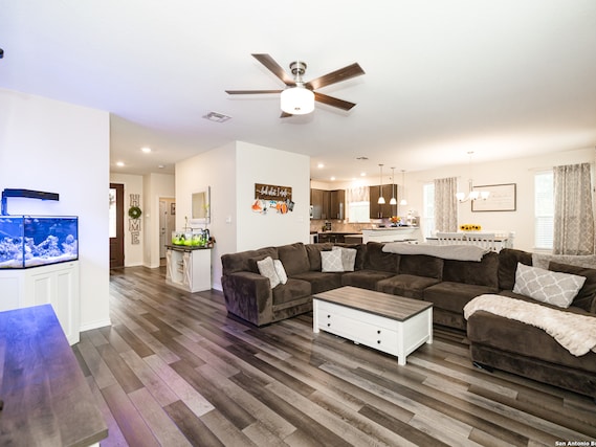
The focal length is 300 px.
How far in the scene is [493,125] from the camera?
422 centimetres

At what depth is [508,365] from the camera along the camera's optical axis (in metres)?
2.41

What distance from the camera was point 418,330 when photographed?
9.58 ft

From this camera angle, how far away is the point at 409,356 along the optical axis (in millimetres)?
2815

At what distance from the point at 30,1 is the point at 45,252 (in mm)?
2263

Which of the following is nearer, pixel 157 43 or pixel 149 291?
pixel 157 43

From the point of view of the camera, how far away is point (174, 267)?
239 inches

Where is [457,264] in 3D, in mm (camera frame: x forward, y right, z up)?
(3933, 2148, -550)

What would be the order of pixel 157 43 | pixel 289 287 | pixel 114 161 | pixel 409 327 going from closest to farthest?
pixel 157 43
pixel 409 327
pixel 289 287
pixel 114 161

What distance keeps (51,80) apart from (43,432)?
341 centimetres

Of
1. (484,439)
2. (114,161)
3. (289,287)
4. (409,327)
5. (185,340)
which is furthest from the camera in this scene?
(114,161)

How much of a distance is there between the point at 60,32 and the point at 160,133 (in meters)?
2.47

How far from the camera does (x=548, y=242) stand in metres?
6.20

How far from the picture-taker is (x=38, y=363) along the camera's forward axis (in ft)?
3.49

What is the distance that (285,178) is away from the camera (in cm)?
593

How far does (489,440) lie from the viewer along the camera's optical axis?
174 centimetres

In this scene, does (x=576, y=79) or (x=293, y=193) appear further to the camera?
(x=293, y=193)

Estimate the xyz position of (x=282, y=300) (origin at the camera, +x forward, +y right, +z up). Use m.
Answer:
(3.86, -0.20, -1.00)

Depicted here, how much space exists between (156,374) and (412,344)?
7.62 ft

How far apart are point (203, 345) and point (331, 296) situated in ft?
4.80

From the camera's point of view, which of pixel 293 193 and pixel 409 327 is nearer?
pixel 409 327

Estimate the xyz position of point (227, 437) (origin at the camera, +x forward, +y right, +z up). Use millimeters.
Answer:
(1861, -429, -1317)

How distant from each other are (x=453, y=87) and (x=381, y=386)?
2.94m
